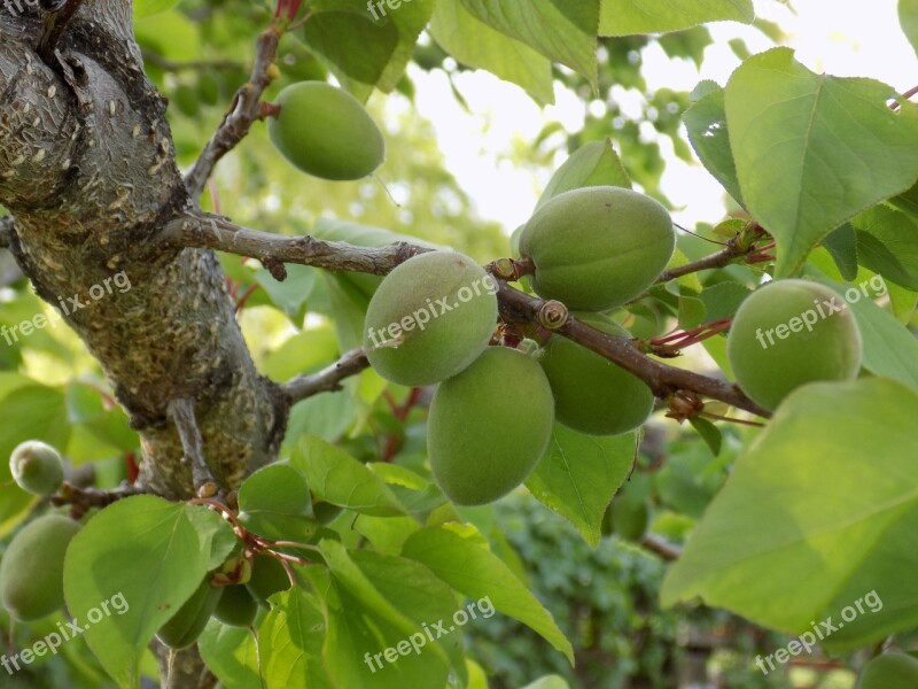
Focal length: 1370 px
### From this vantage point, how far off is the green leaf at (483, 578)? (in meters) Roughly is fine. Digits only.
0.38

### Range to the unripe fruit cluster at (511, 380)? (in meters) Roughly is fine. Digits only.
0.33

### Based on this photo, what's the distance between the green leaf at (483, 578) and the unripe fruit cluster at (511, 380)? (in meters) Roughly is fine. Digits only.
0.07

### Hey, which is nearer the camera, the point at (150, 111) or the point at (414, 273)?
point at (414, 273)

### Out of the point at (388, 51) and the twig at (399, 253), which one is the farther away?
point at (388, 51)

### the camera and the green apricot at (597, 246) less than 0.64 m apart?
Yes

